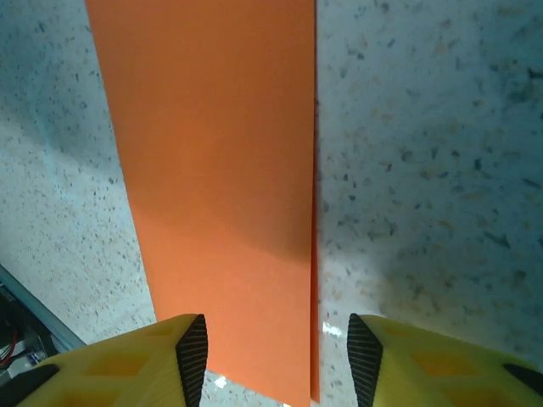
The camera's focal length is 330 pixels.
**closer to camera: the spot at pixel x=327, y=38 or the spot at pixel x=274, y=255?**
the spot at pixel x=327, y=38

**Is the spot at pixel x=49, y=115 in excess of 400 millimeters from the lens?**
no

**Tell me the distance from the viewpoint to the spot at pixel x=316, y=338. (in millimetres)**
119 millimeters

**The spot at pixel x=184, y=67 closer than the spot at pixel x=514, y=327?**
no

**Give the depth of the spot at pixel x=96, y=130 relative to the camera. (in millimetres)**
154 millimeters

